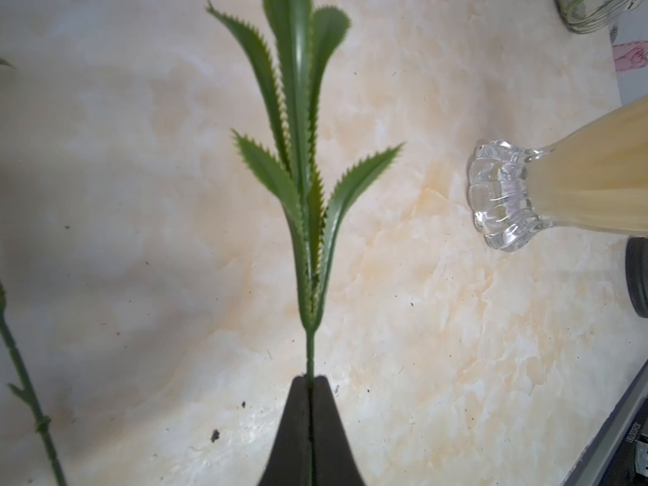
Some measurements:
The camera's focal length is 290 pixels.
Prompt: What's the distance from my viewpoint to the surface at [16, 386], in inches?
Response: 3.7 in from the camera.

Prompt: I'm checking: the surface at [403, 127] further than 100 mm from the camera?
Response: Yes

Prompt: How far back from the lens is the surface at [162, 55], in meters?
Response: Its depth is about 0.122 m.

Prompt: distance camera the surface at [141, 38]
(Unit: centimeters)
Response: Roughly 11.7 cm from the viewpoint.

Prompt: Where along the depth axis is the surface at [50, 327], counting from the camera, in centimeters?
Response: 9.9 cm from the camera.

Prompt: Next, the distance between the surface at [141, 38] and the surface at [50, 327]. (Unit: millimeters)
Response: Best guess: 114 mm.

